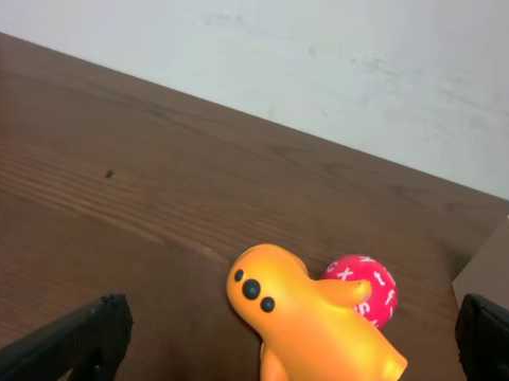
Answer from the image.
Figure out the distance from the fingertips to the red ball at 354,268. (Unit: cm) A rough figure will do. Say it as you would aloud.
nineteen centimetres
Robot, is the yellow duck toy at 323,345 under 11 centimetres from your finger tips?
no
